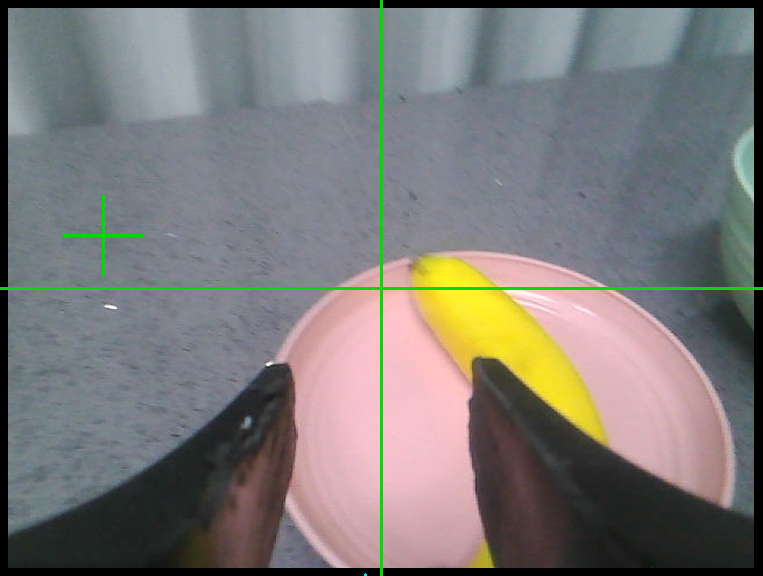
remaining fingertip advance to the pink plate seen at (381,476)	104 mm
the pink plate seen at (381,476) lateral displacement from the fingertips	right by 2 mm
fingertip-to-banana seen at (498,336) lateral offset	right by 55 mm
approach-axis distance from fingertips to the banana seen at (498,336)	136 mm
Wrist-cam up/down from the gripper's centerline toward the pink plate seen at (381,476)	down
